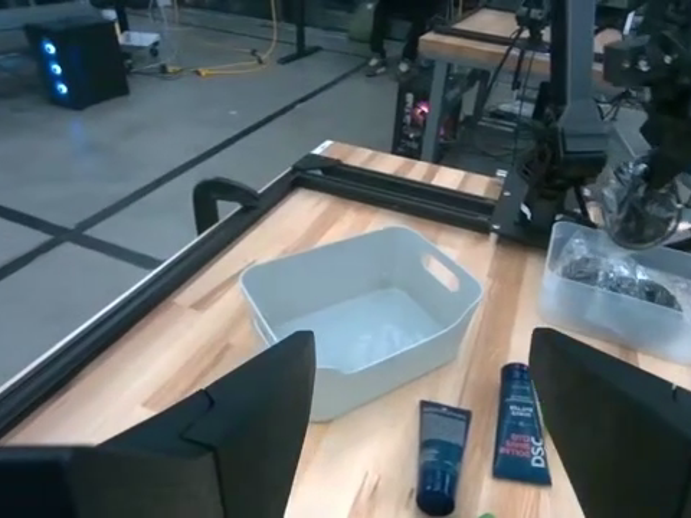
Between the spot at (16,187) and the spot at (415,222), the one more in the foreground is the spot at (415,222).
Between the spot at (411,143) and the spot at (310,295), the one more in the foreground is the spot at (310,295).
Between the spot at (516,468) and the spot at (305,33), the one more in the foreground is the spot at (516,468).
The spot at (635,399) is at a depth of 6.7 cm.
